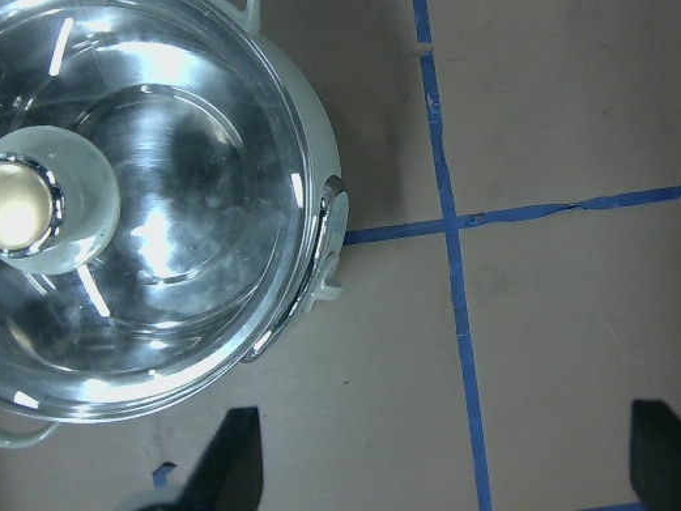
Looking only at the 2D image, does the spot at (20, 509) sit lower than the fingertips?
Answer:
Yes.
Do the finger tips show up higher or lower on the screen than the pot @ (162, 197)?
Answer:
Lower.
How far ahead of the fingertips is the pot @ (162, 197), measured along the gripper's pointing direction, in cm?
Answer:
~19.7 cm.
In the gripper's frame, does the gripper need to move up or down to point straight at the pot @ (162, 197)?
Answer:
Up.
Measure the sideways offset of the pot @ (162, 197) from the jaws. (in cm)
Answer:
Left 14.8 cm.
